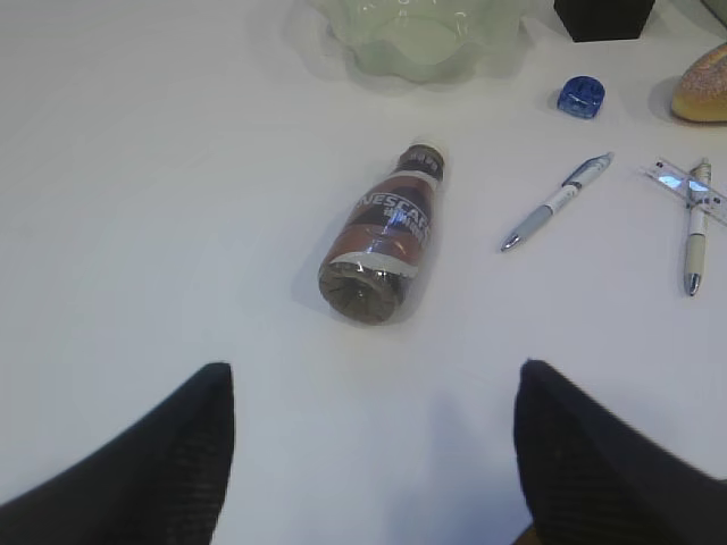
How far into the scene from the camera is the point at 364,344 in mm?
366

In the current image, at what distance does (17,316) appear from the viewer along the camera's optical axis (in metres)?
0.376

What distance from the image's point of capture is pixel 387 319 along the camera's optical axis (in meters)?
0.377

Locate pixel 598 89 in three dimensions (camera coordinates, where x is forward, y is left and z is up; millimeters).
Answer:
(508, -210, 149)

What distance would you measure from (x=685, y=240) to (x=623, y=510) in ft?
1.341

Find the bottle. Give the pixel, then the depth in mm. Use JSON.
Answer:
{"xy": [384, 232], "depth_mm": 348}

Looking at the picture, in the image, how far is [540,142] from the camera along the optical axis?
488 millimetres

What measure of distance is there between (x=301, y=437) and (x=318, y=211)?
0.176m

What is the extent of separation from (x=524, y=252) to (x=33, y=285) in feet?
1.144

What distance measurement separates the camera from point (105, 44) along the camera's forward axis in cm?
56.2

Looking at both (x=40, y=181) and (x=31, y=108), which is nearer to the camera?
(x=40, y=181)

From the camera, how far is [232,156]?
470 millimetres

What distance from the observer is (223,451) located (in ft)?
0.361

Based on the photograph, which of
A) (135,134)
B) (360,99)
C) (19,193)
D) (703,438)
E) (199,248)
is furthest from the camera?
(360,99)

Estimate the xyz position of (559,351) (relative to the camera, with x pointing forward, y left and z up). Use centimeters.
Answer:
(36.5, -12.7, -6.3)

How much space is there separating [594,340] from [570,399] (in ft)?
0.976

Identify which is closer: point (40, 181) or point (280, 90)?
point (40, 181)

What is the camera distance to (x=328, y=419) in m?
0.336
